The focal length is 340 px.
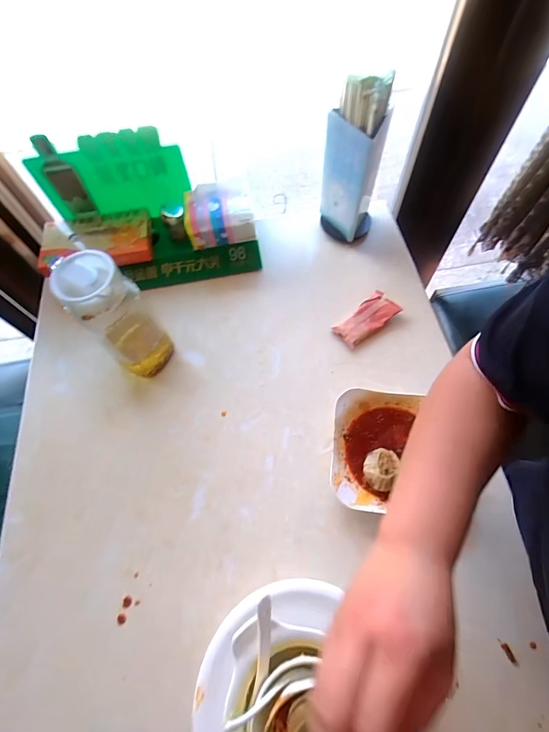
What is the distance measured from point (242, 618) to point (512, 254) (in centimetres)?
84.9

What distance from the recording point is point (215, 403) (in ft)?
1.76

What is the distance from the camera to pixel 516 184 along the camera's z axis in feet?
2.12

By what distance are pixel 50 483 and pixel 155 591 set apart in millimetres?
212

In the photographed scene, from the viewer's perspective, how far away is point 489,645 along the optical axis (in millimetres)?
403

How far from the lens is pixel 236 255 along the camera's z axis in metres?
0.64

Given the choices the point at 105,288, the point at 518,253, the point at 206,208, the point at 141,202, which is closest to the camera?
the point at 105,288

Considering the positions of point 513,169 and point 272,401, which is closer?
point 272,401

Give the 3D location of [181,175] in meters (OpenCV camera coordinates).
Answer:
(-0.161, -0.331, 0.593)

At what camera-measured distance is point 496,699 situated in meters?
0.38

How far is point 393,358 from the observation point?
22.06 inches

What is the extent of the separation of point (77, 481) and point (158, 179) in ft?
1.66

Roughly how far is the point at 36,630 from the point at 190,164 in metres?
1.89

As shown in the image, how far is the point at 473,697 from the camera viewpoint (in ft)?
1.27

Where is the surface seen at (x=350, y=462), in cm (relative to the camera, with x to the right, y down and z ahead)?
(10.7, 13.5, 48.0)

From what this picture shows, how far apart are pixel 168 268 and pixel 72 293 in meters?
0.26

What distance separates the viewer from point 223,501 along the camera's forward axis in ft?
1.57

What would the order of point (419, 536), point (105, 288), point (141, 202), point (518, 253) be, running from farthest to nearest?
1. point (518, 253)
2. point (141, 202)
3. point (105, 288)
4. point (419, 536)

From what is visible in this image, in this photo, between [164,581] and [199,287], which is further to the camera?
[199,287]

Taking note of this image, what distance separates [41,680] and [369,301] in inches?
26.74

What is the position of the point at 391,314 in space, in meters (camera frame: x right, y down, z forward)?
(0.196, -0.087, 0.575)

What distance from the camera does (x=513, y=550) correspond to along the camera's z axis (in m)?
0.44
